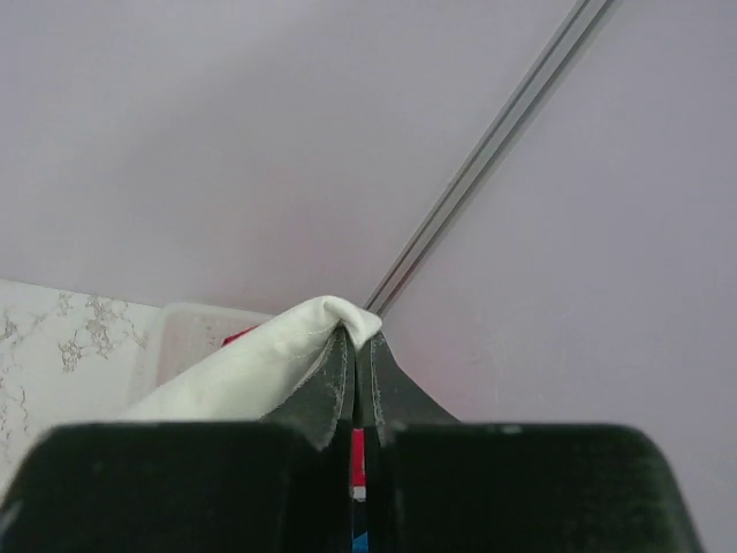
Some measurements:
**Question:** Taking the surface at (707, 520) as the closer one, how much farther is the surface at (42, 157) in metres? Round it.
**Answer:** 0.21 meters

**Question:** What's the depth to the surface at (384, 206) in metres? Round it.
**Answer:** 0.64 meters

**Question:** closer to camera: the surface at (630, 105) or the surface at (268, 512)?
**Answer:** the surface at (268, 512)

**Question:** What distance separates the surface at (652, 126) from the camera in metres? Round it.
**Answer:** 0.40 meters

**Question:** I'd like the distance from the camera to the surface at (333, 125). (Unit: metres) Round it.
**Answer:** 0.54 meters

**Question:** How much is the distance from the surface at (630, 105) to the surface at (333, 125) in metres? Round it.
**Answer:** 0.32 meters

